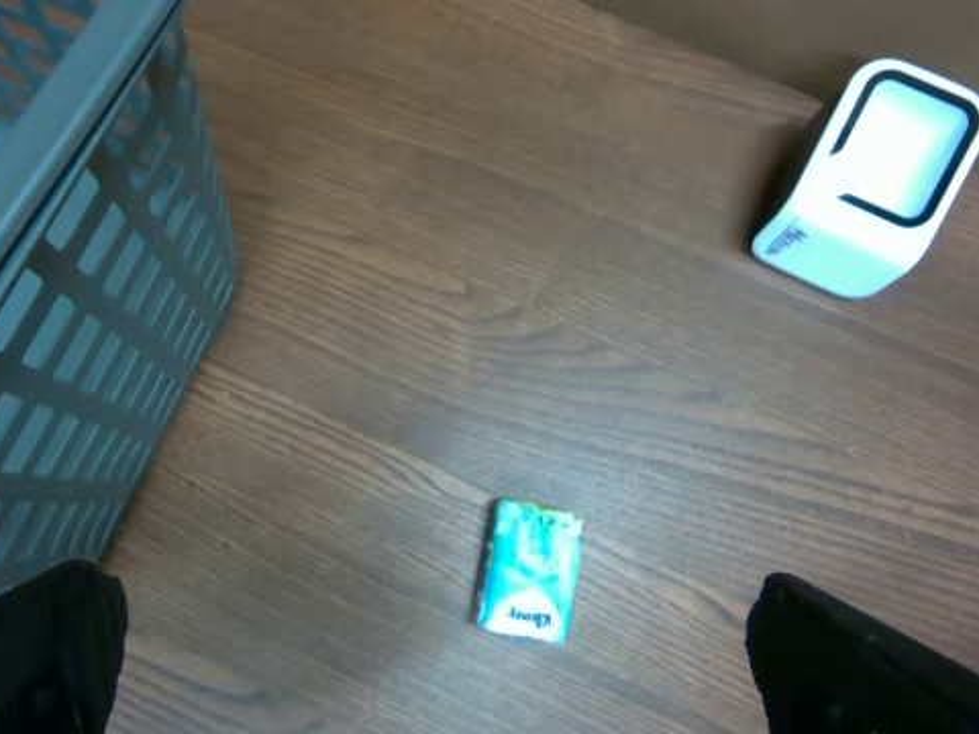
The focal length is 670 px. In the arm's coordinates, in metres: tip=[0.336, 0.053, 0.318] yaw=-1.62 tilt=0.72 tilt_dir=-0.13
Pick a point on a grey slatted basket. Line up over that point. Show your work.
Grey slatted basket: at (9, 253)
Going straight down, the gripper lands at: (392, 559)
Gap right in the image ≈ -0.100 m
Gap up in the image ≈ 0.077 m
Image right, in the arm's axes = (cos(yaw), sin(yaw)) = (cos(-1.62), sin(-1.62)) = (-0.049, -0.999)
Image up, in the arm's axes = (-sin(yaw), cos(yaw)) = (0.999, -0.049)
Move = gap right × image right + gap up × image up = -0.100 × (-0.049, -0.999) + 0.077 × (0.999, -0.049) = (0.082, 0.096) m
Target = tip + move = (0.336, 0.053) + (0.082, 0.096) = (0.418, 0.149) m
Length of the move = √(0.082² + 0.096²) = 0.126 m
Lined up before moving (within 0.02 m)? 0.126 ≥ 0.02, so no
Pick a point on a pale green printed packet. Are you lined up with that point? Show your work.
Pale green printed packet: at (535, 549)
Going straight down, the gripper lands at: (392, 559)
Gap right in the image ≈ 0.083 m
Gap up in the image ≈ 0.007 m
Image right, in the arm's axes = (cos(yaw), sin(yaw)) = (cos(-1.62), sin(-1.62)) = (-0.049, -0.999)
Image up, in the arm's axes = (-sin(yaw), cos(yaw)) = (0.999, -0.049)
Move = gap right × image right + gap up × image up = 0.083 × (-0.049, -0.999) + 0.007 × (0.999, -0.049) = (0.003, -0.083) m
Target = tip + move = (0.336, 0.053) + (0.003, -0.083) = (0.339, -0.030) m
Length of the move = √(0.003² + (-0.083)²) = 0.083 m
Lined up (within 0.02 m)? 0.083 ≥ 0.02, so no
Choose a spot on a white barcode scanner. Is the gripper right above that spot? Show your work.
White barcode scanner: at (847, 235)
Going straight down, the gripper lands at: (392, 559)
Gap right in the image ≈ 0.280 m
Gap up in the image ≈ 0.197 m
Image right, in the arm's axes = (cos(yaw), sin(yaw)) = (cos(-1.62), sin(-1.62)) = (-0.049, -0.999)
Image up, in the arm's axes = (-sin(yaw), cos(yaw)) = (0.999, -0.049)
Move = gap right × image right + gap up × image up = 0.280 × (-0.049, -0.999) + 0.197 × (0.999, -0.049) = (0.183, -0.289) m
Target = tip + move = (0.336, 0.053) + (0.183, -0.289) = (0.519, -0.236) m
Length of the move = √(0.183² + (-0.289)²) = 0.342 m
Lined up (within 0.02 m)? 0.342 ≥ 0.02, so no
